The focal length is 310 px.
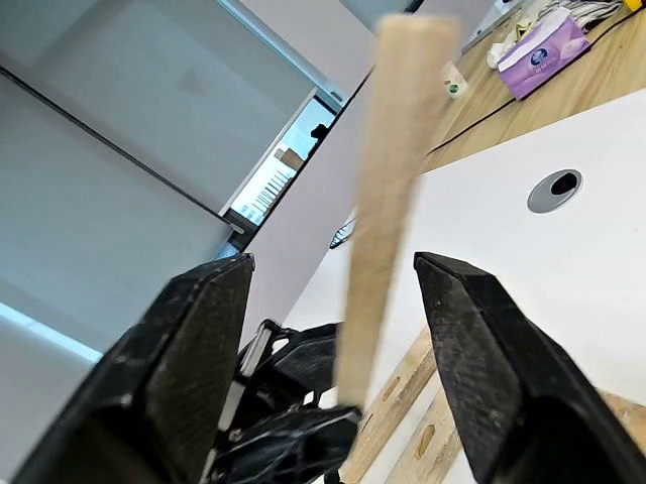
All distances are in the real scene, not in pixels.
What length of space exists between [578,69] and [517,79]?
0.088 m

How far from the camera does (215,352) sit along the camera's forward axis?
7.4 cm

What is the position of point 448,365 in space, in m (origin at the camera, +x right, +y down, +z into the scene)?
(0.031, 0.029, 0.080)

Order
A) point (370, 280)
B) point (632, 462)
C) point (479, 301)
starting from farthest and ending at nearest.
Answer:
point (370, 280) → point (479, 301) → point (632, 462)

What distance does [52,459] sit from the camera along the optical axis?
4.4 centimetres

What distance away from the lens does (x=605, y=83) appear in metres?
0.395

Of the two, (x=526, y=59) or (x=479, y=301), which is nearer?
(x=479, y=301)

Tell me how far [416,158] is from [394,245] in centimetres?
2.3

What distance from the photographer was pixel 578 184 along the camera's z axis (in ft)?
1.027

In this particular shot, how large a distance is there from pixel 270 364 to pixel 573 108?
1.695ft

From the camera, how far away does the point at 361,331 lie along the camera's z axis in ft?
0.338

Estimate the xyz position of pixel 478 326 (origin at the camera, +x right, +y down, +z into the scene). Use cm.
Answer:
(3.0, 1.5, 6.2)

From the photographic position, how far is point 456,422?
0.076m

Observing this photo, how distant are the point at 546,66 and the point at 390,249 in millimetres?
610

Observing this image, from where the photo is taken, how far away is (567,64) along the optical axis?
1.601 feet

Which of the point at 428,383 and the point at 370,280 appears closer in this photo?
the point at 370,280

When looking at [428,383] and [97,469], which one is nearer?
[97,469]

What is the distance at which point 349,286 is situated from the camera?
9.5 cm

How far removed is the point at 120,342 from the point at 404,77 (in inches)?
3.06

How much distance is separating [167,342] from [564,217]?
1.197ft

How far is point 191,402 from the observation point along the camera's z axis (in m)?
0.064

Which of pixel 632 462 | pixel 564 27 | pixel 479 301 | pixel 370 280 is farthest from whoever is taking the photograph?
pixel 564 27

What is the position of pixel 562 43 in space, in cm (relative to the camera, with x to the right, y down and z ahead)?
(36.3, -32.5, 46.9)
